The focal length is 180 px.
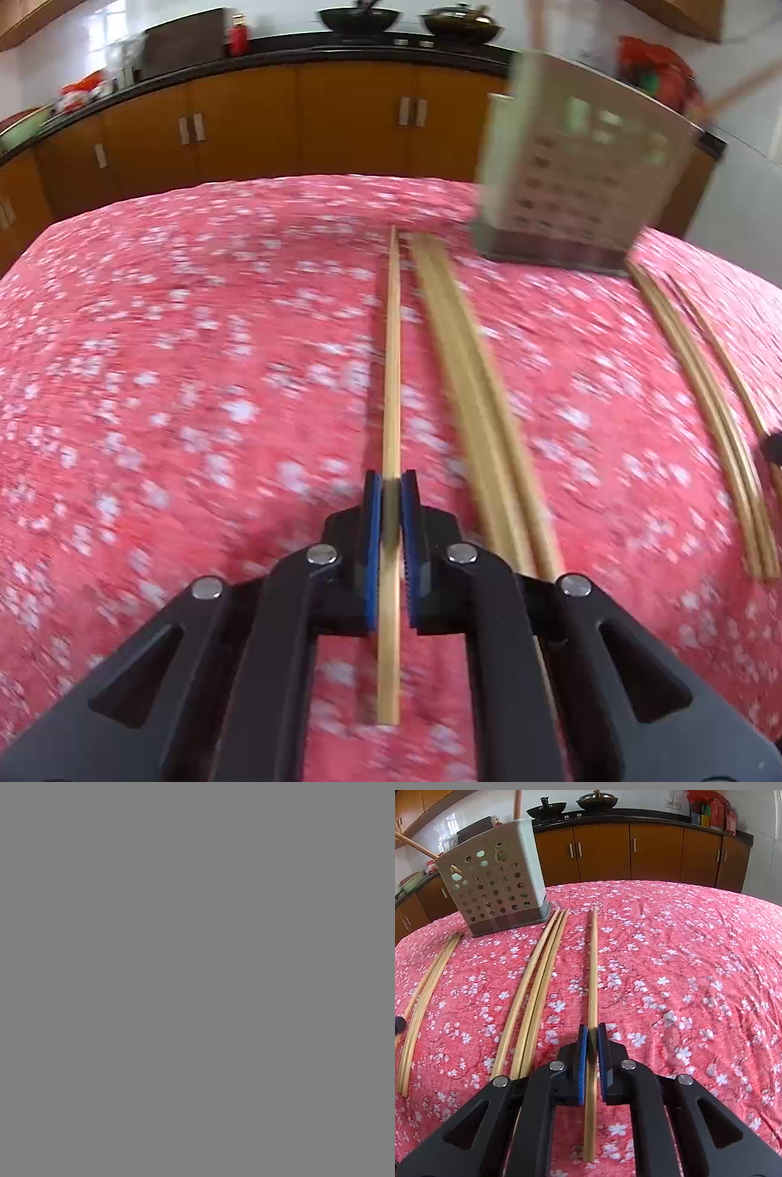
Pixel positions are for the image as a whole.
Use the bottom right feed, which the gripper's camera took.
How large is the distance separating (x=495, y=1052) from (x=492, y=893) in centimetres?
19.0

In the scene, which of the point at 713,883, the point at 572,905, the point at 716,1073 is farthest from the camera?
the point at 713,883

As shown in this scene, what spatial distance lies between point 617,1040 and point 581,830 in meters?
1.31

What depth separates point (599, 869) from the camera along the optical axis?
3.779 feet

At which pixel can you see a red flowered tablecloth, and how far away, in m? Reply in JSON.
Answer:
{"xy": [697, 957], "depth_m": 0.169}

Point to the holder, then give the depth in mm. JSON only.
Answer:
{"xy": [494, 885], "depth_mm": 186}

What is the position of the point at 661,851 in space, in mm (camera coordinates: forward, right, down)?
(1016, 529, -966)

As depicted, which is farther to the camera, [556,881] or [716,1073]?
[556,881]

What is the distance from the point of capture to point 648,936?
0.20 meters

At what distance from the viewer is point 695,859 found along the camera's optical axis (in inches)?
40.24

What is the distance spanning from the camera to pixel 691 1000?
0.453 ft

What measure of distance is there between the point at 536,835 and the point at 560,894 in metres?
1.09

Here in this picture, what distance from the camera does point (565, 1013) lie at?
0.475 feet

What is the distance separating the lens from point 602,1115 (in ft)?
0.31

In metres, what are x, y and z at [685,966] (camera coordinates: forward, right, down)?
(0.162, 0.095, -0.016)

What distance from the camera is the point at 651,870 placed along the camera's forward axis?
114.3 cm

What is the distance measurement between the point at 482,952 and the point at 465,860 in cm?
12.6

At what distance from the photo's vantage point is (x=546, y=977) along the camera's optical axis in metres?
0.17

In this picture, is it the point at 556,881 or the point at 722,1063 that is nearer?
the point at 722,1063
